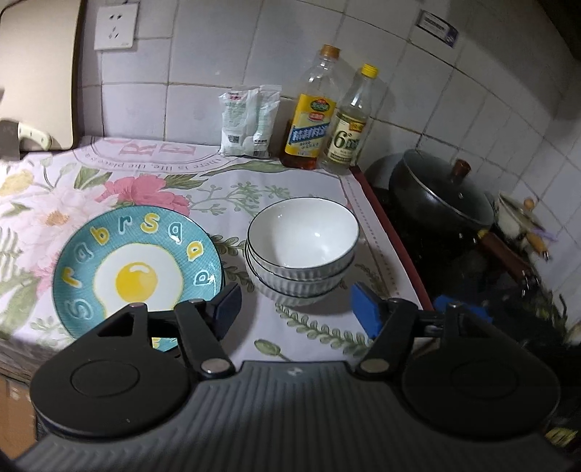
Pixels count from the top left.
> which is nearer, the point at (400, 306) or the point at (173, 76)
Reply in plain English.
I'd say the point at (400, 306).
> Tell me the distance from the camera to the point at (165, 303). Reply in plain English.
It's 260 millimeters away.
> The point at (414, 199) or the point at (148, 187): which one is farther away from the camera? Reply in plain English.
The point at (414, 199) sits farther back.
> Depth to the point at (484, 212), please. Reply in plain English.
About 462 millimeters.
